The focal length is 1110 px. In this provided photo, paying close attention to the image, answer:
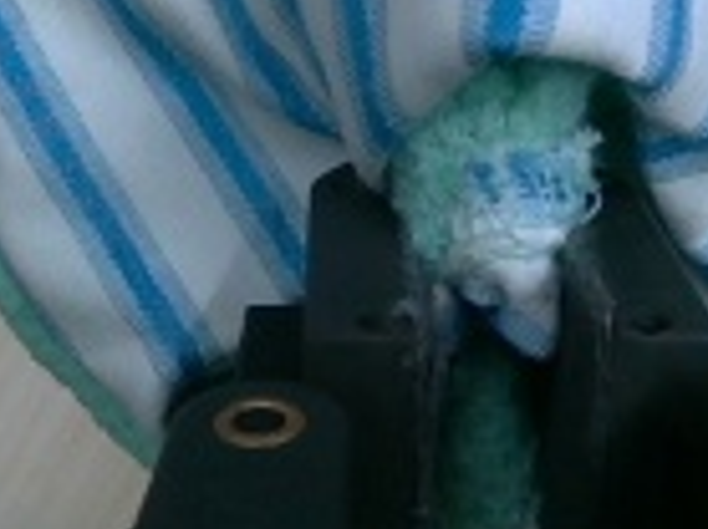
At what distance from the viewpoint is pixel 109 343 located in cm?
10.1

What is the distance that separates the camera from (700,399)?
0.260ft

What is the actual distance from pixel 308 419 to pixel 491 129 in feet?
0.092

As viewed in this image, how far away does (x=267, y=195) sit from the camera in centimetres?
10.0

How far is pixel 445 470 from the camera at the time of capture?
0.095 metres

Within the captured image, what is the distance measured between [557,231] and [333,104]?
21 millimetres

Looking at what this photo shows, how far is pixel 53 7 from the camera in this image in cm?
9.6

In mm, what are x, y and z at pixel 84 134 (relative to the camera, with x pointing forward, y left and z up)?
(97, 24, 12)

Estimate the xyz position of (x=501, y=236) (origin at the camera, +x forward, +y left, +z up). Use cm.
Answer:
(8.8, -1.2, 0.2)

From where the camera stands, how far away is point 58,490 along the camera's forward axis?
0.268 meters

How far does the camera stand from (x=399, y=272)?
0.086 meters

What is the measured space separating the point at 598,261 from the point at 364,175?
2.1cm

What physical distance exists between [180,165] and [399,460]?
0.035m

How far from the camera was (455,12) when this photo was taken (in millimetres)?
79

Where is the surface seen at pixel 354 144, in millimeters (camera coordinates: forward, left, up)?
(93, 0, 10)

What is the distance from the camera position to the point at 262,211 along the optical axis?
10.0cm
